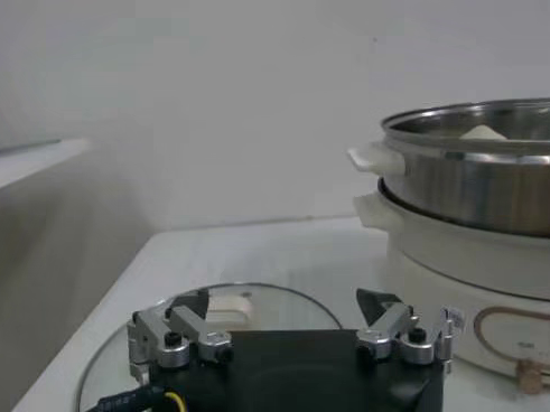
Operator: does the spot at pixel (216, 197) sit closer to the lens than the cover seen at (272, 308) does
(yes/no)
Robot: No
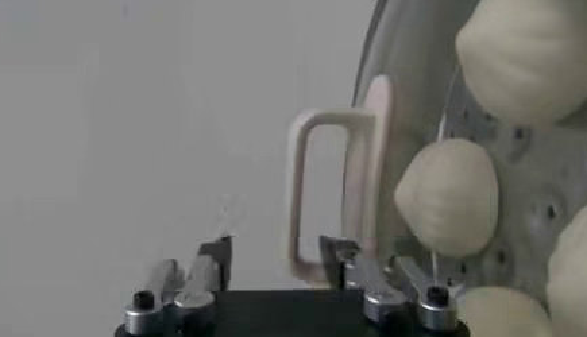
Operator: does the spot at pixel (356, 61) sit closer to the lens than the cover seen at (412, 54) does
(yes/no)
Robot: No
